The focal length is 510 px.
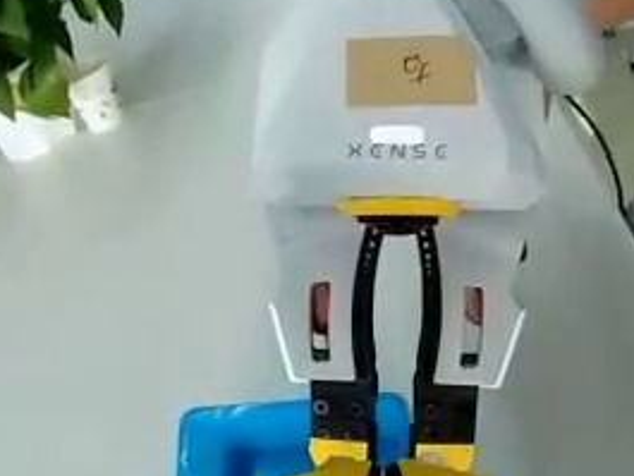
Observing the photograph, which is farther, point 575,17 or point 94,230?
point 94,230

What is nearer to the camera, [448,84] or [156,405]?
[448,84]

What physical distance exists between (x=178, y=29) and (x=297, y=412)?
0.719 m

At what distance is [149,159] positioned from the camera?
51.9cm

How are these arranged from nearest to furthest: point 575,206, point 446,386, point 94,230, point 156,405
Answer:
point 446,386
point 156,405
point 575,206
point 94,230

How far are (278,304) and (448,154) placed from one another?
95 millimetres

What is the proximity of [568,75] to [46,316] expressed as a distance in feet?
1.415

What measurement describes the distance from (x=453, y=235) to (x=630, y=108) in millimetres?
1872

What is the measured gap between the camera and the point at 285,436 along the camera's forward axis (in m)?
0.270

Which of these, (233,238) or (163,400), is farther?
(233,238)

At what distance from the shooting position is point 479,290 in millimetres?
155

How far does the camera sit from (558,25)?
8.8 cm

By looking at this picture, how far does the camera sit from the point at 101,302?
0.394 meters

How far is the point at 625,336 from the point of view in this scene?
0.936 feet

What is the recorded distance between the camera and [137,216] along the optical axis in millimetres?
458

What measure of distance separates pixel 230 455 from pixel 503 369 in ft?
0.627

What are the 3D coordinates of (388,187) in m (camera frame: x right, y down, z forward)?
(0.014, -0.010, 0.098)

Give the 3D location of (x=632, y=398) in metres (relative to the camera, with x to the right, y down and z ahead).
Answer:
(0.192, 0.101, 0.256)

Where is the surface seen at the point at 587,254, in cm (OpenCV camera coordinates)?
(19.9, 1.3, 33.5)

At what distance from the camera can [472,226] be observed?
0.154 meters

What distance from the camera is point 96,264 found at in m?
0.427

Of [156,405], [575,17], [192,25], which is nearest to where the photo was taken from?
[575,17]
